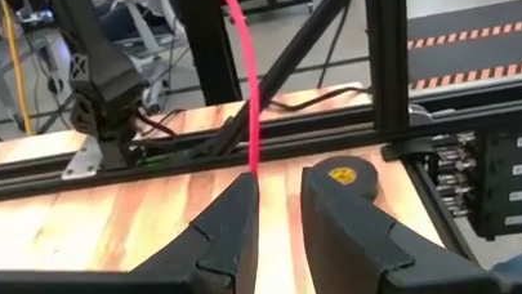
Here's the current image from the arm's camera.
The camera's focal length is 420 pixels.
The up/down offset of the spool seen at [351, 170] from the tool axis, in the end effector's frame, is 6 in down.
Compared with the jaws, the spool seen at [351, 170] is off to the right.
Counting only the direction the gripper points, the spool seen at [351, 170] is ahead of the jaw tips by 13 in.
